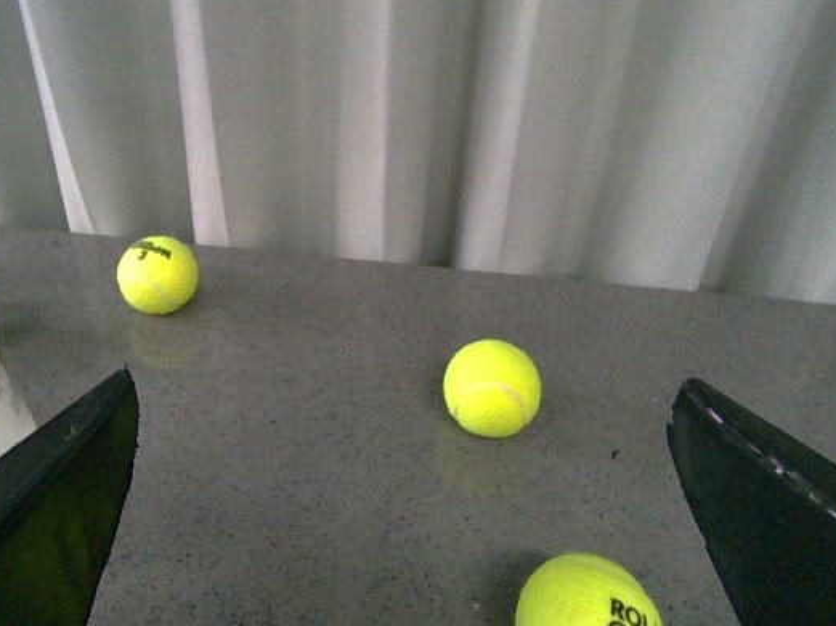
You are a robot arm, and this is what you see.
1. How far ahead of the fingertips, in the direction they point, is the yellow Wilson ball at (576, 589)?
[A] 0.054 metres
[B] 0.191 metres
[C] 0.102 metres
C
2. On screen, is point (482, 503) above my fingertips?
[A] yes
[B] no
B
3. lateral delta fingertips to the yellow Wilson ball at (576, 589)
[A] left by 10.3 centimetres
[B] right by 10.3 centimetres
B
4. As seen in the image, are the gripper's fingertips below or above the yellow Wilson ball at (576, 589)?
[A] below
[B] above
B
